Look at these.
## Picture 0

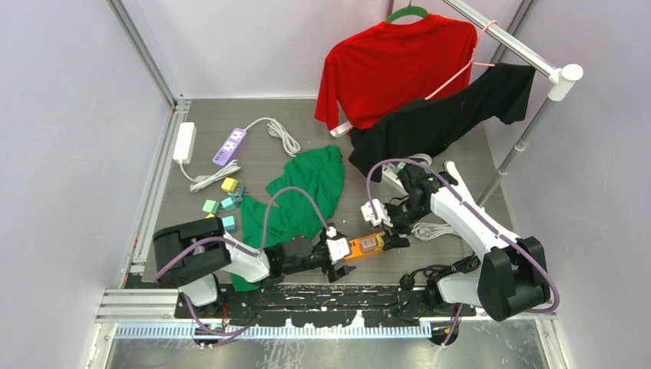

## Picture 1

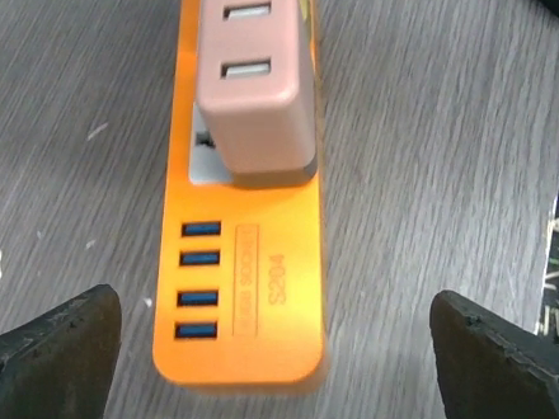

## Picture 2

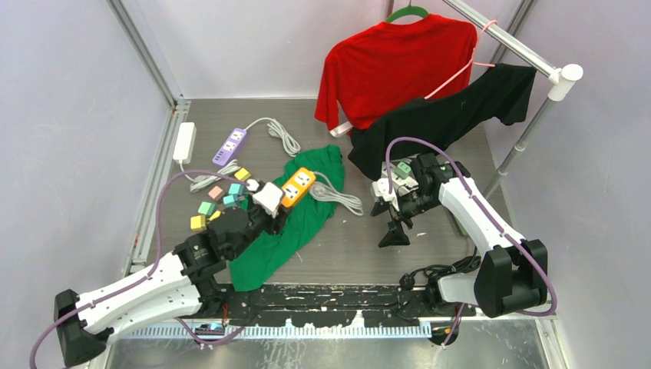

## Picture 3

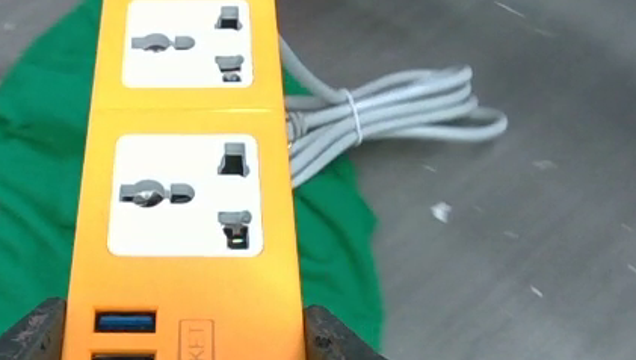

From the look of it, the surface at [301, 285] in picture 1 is 15.5 centimetres from the camera.
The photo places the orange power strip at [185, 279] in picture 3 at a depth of 13.4 centimetres.
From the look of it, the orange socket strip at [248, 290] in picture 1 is 15.7 centimetres from the camera.
